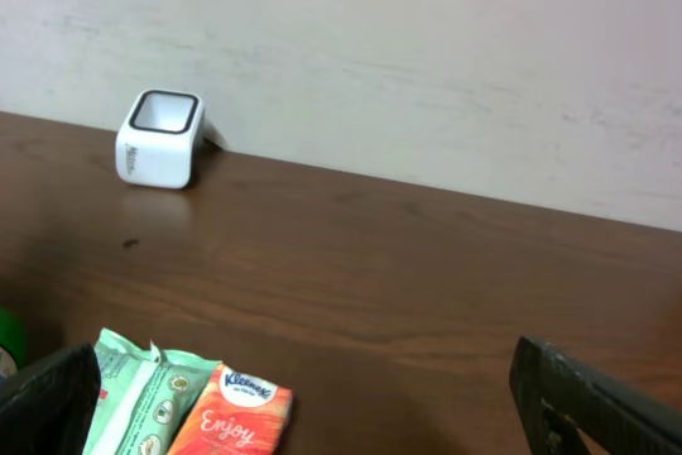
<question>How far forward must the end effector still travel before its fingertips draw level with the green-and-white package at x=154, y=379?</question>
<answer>~10.4 cm</answer>
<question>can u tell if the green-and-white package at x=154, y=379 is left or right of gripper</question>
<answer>left</answer>
